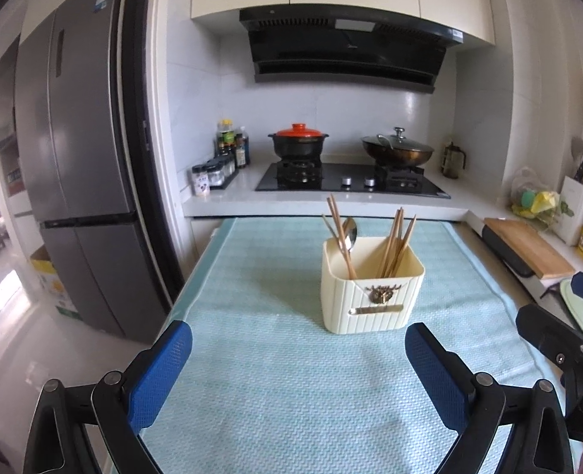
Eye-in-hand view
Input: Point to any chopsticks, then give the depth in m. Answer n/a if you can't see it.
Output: (397, 244), 0.458 m
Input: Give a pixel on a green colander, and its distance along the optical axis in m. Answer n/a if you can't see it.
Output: n/a
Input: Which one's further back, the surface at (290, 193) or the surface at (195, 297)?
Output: The surface at (290, 193), by depth.
